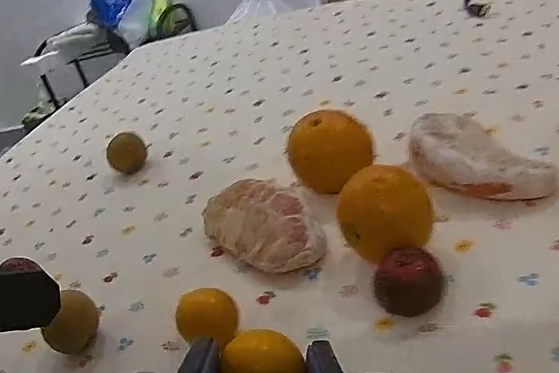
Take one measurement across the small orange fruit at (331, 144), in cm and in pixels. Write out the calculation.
Real size ≈ 3.9 cm
Opposite edges: (296, 175), (358, 121)
Size in pixels = √((358 - 296)² + (175 - 121)²) = 82 px
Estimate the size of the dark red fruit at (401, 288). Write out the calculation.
Real size ≈ 2.5 cm
Opposite edges: (383, 307), (434, 257)
Size in pixels = √((434 - 383)² + (307 - 257)²) = 71 px
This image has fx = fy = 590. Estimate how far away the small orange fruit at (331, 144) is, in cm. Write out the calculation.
Depth = focal length × real size / size in pixels = 590 × 3.9 / 82 = 28.1 cm
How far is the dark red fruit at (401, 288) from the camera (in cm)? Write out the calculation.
Depth = focal length × real size / size in pixels = 590 × 2.5 / 71 = 20.8 cm
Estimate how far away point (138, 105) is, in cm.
47.4
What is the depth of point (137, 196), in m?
0.341
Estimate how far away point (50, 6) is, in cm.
213.3
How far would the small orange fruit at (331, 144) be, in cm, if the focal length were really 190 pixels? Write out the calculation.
Depth = focal length × real size / size in pixels = 190 × 3.9 / 82 = 9.0 cm
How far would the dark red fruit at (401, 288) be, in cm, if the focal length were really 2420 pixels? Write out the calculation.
Depth = focal length × real size / size in pixels = 2420 × 2.5 / 71 = 85.2 cm
